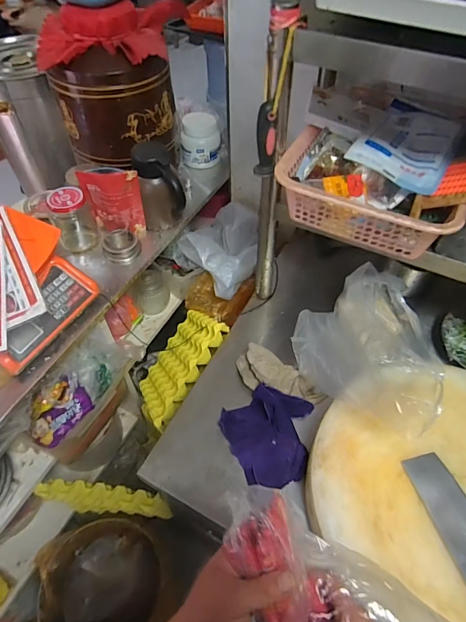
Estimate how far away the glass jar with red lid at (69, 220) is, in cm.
91.1
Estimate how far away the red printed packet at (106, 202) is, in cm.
91.4
